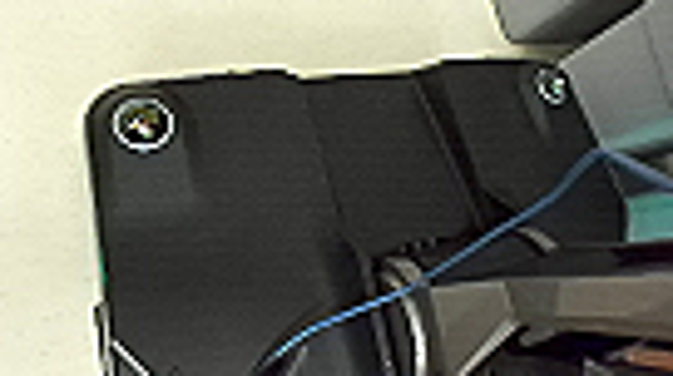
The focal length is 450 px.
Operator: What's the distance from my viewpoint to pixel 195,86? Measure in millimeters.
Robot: 476 mm
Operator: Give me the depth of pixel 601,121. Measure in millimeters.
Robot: 731 mm
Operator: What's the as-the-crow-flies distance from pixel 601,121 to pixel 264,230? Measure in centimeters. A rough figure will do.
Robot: 61 cm
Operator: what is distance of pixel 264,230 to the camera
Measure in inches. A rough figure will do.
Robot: 18 in
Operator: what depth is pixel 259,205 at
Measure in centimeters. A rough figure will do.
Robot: 46 cm
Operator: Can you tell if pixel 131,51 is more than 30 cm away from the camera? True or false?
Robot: True
